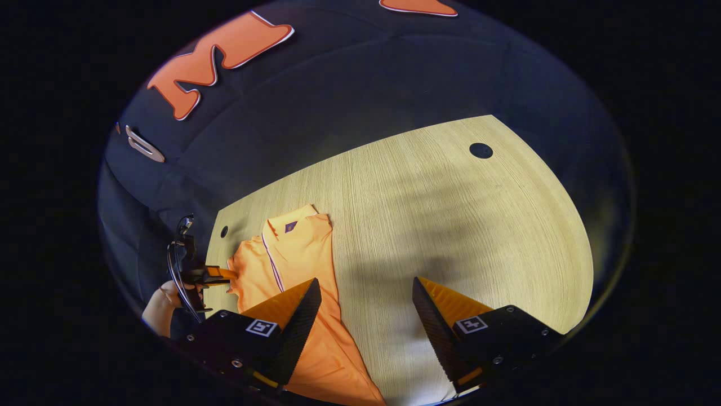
Report the depth value at the surface at [466, 204].
Answer: 0.275 m
the camera and the surface at [378, 244] less than 0.1 m apart? True or false?
Answer: false
What's the depth to the surface at [281, 272]?
Answer: 0.339 m
Tell me how far into the scene the surface at [244, 161] sits, measured from the camera.
Answer: 0.420 m
the surface at [444, 172] vs the surface at [286, 334], which is further away
Answer: the surface at [444, 172]
How far into the scene is the surface at [410, 153], counting from the camera?
Answer: 0.384 m
